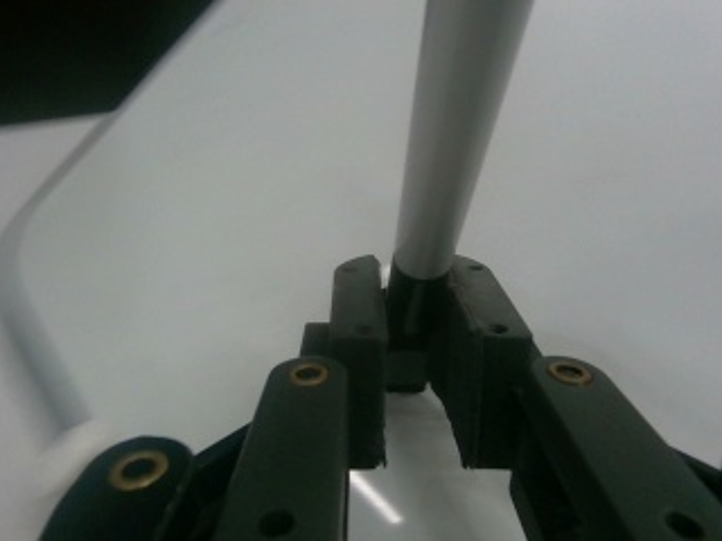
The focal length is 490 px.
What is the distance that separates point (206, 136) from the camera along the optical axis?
184mm

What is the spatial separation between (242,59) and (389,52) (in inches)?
2.54

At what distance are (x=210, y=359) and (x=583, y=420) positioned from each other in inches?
4.25

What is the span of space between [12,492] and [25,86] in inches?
12.58

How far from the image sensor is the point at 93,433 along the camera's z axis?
0.141 m

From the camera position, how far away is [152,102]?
0.206m

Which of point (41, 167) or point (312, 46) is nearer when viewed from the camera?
point (312, 46)

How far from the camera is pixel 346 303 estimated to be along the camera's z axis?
8.7 cm

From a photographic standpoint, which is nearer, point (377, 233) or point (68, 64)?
point (377, 233)

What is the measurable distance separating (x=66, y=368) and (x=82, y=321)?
0.054 ft

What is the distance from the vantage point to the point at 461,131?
0.064m

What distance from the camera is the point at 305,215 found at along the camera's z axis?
150 mm

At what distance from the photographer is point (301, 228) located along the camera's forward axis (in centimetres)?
14.9

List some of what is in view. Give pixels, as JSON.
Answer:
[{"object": "grey pen", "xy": [459, 125]}]

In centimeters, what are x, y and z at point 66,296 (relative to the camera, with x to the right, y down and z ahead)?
(-10.6, 0.9, 17.6)

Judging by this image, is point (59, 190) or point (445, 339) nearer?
point (445, 339)

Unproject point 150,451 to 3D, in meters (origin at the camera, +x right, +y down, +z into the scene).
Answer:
(-0.026, 0.022, 0.060)

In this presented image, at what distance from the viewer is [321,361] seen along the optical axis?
75mm
